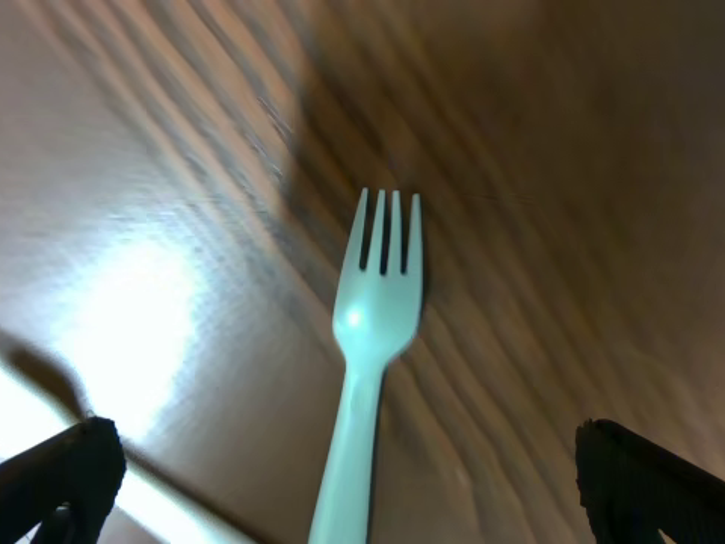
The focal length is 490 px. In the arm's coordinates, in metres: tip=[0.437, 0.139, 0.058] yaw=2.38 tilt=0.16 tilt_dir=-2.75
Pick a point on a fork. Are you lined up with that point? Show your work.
Fork: at (378, 296)
Where the gripper would land: (328, 318)
Gap right in the picture ≈ 0.014 m
Gap up in the picture ≈ 0.010 m
Picture right, in the arm's axes = (cos(yaw), sin(yaw)) = (cos(2.38), sin(2.38)) = (-0.724, 0.690)
Picture up, in the arm's axes = (-sin(yaw), cos(yaw)) = (-0.690, -0.724)
Move = gap right × picture right + gap up × picture up = 0.014 × (-0.724, 0.690) + 0.010 × (-0.690, -0.724) = (-0.017, 0.002) m
Target = tip + move = (0.437, 0.139) + (-0.017, 0.002) = (0.420, 0.141) m
Distance to move = √((-0.017)² + 0.002²) = 0.017 m
Lined up (within 0.02 m)? 0.017 < 0.02, so yes
